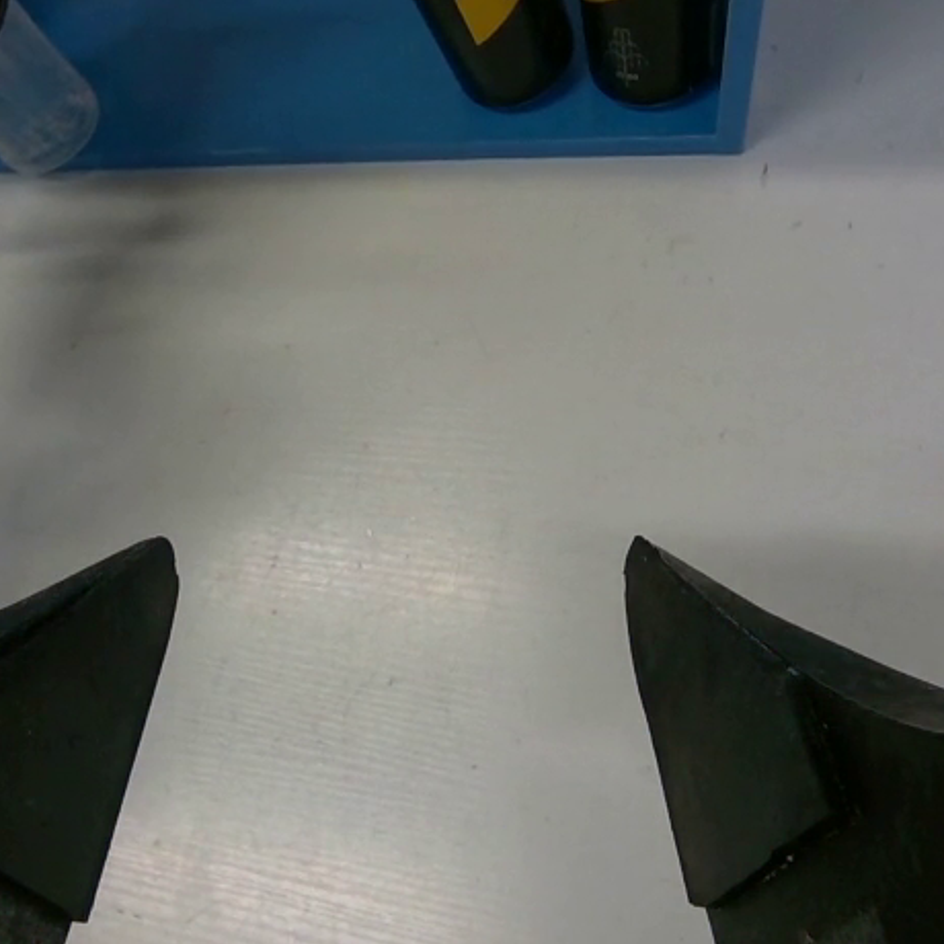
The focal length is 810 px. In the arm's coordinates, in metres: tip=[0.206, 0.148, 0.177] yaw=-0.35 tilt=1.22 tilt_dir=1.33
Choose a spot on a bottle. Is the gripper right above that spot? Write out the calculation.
Bottle: pixel (501, 27)
Where the gripper would land: (542, 655)
Gap right in the image: about 0.005 m (measured parallel to the ground, though from here the point appears left of the landing spot)
Gap up in the image: about 0.241 m
Image right, in the arm's axes = (cos(yaw), sin(yaw)) = (cos(-0.35), sin(-0.35)) = (0.939, -0.343)
Image up, in the arm's axes = (-sin(yaw), cos(yaw)) = (0.343, 0.939)
Move = gap right * image right + gap up * image up = 0.005 * (0.939, -0.343) + 0.241 * (0.343, 0.939) = (0.087, 0.225) m
Target = tip + move = (0.206, 0.148) + (0.087, 0.225) = (0.293, 0.373) m
Distance to move = sqrt(0.087^2 + 0.225^2) = 0.241 m
Lined up (within 0.02 m)? 0.241 >= 0.02, so no
